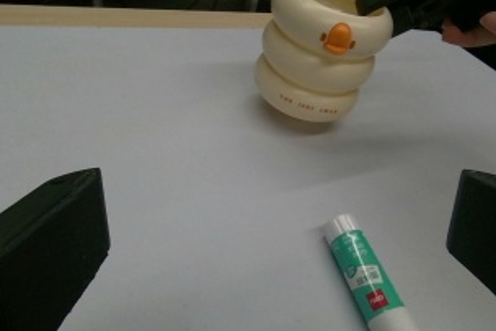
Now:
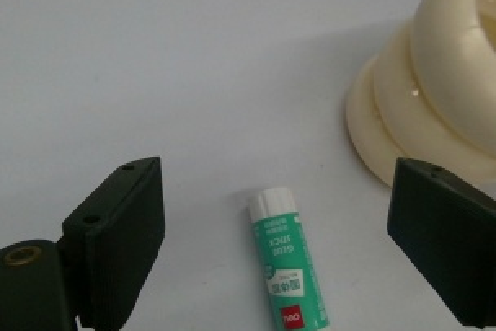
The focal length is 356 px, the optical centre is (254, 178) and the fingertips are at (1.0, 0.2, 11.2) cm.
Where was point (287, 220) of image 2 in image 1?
[357, 233]
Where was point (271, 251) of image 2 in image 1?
[351, 255]
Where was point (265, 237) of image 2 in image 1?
[343, 246]
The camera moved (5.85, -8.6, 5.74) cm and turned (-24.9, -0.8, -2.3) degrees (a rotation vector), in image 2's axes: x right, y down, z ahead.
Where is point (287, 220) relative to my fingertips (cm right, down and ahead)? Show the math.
In image 1: (357, 233)
Lens distortion: small
Corrected for the turn = (357, 233) rotated by (24.9, 0.8, 2.3) degrees = (366, 80)
Parallax in y = 80 - 220 = -140 px
Pixels from centre = 80 - 178 = -98 px
Depth = (focal length * move down - pixels from centre * move ahead) / parallax = (356 * (-8.6) - (-98) * 5.74) / (-140) = (-3061.6 - (-562.52)) / (-140) = -2499.08 / (-140) = 17.9 cm
Right of the camera = (x - centre x) * depth / focal length = (287 - 254) * 17.9 / 356 = 1.7 cm
Down from the camera = (y - centre y) * depth / focal length = (220 - 178) * 17.9 / 356 = 2.1 cm
From the fingertips = (right, down, depth) - fingertips = (1.7, 2.1, 17.9) - (1.0, 0.2, 11.2) = (0.7, 1.9, 6.7) cm
Between the fingers? no
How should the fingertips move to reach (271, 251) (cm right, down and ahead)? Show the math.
In image 1: (351, 255)
Lens distortion: small
Corrected for the turn = (351, 255) rotated by (24.9, 0.8, 2.3) degrees = (356, 102)
Parallax in y = 102 - 251 = -149 px
Pixels from centre = 102 - 178 = -76 px
Depth = (focal length * move down - pixels from centre * move ahead) / parallax = (356 * (-8.6) - (-76) * 5.74) / (-149) = (-3061.6 - (-436.24)) / (-149) = -2625.36 / (-149) = 17.6 cm
Right of the camera = (x - centre x) * depth / focal length = (271 - 254) * 17.6 / 356 = 0.8 cm
Down from the camera = (y - centre y) * depth / focal length = (251 - 178) * 17.6 / 356 = 3.6 cm
From the fingertips = (right, down, depth) - fingertips = (0.8, 3.6, 17.6) - (1.0, 0.2, 11.2) = (-0.2, 3.4, 6.4) cm
Between the fingers? no
